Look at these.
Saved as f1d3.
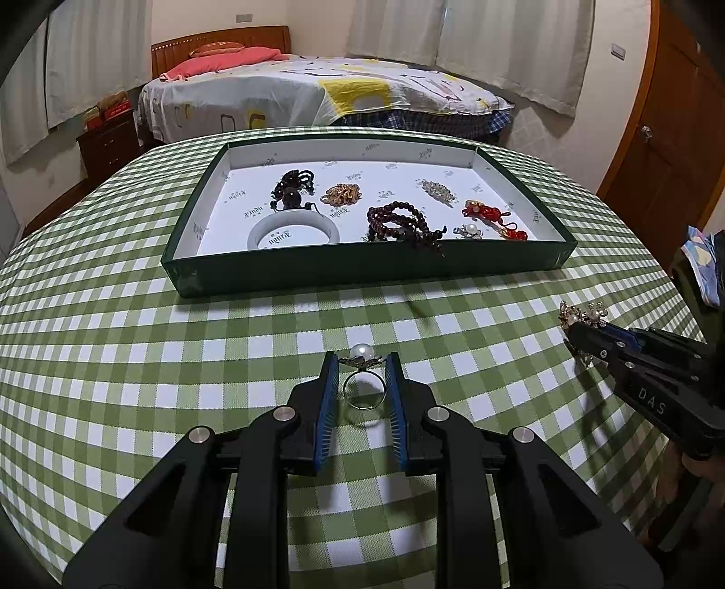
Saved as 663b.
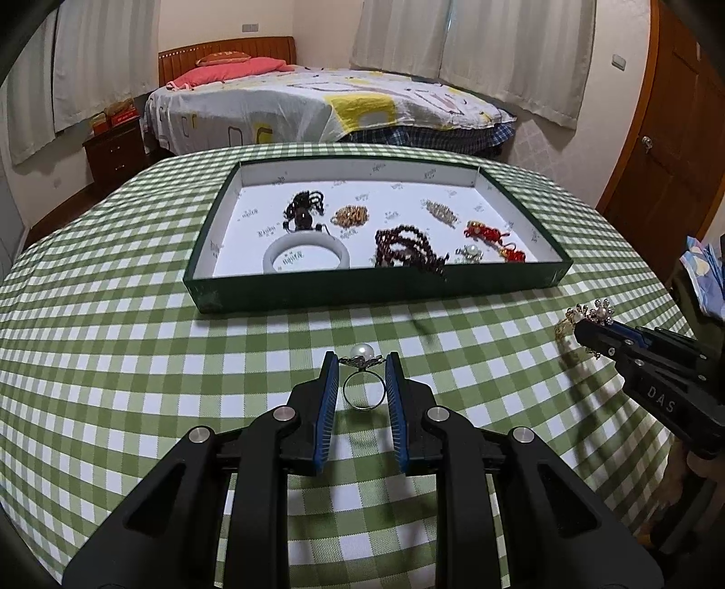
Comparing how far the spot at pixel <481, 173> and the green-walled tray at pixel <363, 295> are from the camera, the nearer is the green-walled tray at pixel <363, 295>.
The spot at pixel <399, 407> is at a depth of 85 mm.
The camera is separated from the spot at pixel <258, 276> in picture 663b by 160 mm.
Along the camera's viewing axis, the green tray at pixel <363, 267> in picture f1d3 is 173 mm out.
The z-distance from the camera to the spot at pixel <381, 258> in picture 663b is 215 mm.
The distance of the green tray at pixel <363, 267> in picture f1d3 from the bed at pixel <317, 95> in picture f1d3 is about 475 mm.
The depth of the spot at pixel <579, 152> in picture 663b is 1119 mm.
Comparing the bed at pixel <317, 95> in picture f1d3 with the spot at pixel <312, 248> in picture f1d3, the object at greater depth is the bed at pixel <317, 95> in picture f1d3.
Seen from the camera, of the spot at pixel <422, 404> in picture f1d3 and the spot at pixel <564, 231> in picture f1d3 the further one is the spot at pixel <564, 231> in picture f1d3.
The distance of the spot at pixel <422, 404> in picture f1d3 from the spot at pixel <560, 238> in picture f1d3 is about 232 mm.
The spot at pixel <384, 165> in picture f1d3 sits 312 mm from the camera.
